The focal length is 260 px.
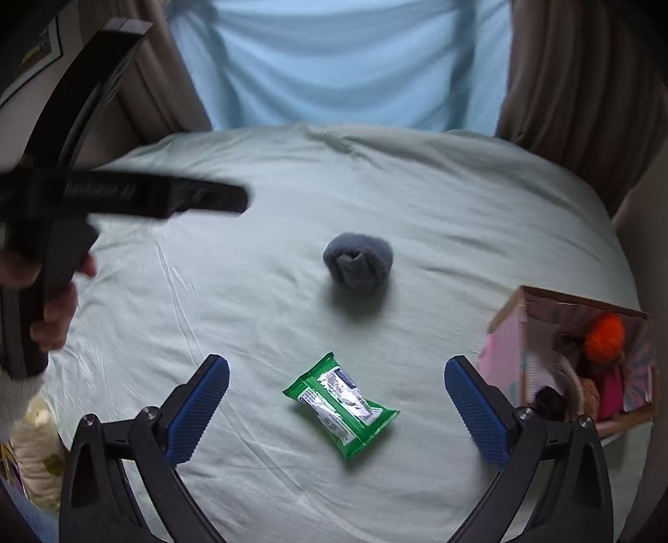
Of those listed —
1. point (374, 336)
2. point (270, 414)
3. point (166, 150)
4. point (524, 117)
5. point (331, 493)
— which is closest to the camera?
point (331, 493)

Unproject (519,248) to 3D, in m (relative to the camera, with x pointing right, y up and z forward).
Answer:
(0.327, 0.066, 0.361)

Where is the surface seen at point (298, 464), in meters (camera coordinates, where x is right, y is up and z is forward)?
(-0.041, -0.205, 0.242)

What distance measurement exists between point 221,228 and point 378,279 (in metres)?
0.324

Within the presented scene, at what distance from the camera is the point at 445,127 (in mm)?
735

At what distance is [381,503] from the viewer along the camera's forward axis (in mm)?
207

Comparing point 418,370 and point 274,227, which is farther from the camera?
point 274,227

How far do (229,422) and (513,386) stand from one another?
1.058 feet

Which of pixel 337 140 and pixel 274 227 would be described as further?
pixel 337 140

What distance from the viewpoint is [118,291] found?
0.406 metres

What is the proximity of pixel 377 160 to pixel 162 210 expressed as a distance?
20.62 inches

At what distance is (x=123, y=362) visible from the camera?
319 mm

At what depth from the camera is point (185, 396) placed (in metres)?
0.079

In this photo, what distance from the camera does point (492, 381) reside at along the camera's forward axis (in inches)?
9.07

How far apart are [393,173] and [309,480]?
0.551 m

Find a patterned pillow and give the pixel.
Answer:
[35, 455]

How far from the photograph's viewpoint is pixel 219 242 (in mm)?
437

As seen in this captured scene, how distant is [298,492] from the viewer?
0.729 ft
